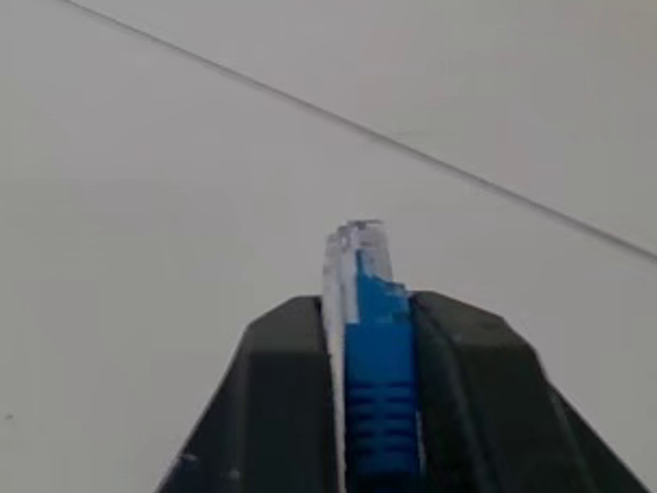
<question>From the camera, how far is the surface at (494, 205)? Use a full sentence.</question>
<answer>Seen from the camera, the surface at (494, 205) lies at a depth of 17.9 centimetres.</answer>
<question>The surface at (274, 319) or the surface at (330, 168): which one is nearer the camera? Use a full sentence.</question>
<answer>Between the surface at (274, 319) and the surface at (330, 168), the one that comes first in depth is the surface at (274, 319).</answer>
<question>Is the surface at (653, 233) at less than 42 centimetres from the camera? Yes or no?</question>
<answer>yes</answer>
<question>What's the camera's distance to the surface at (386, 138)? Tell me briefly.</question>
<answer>The surface at (386, 138) sits 18.8 centimetres from the camera.</answer>
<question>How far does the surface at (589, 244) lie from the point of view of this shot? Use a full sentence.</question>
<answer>Relative to the camera, the surface at (589, 244) sits at a depth of 17.6 centimetres.</answer>
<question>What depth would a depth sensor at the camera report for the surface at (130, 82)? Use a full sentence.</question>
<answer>The picture puts the surface at (130, 82) at a depth of 19.0 centimetres.</answer>
